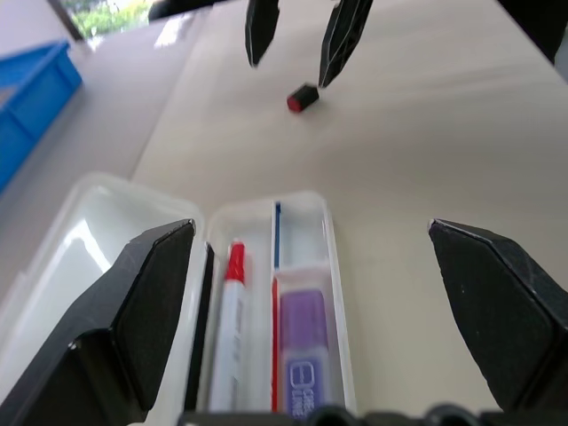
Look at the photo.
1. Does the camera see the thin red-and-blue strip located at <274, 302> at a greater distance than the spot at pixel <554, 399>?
Yep.
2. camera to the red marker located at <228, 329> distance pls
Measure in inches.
Depth: 8 inches.
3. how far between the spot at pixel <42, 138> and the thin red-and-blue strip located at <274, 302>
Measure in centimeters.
Estimated: 43 centimeters.
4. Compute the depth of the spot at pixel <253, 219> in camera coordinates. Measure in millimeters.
The spot at pixel <253, 219> sits about 260 millimeters away.
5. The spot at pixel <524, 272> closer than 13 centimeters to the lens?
Yep.
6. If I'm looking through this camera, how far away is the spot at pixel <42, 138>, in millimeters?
464 millimeters.
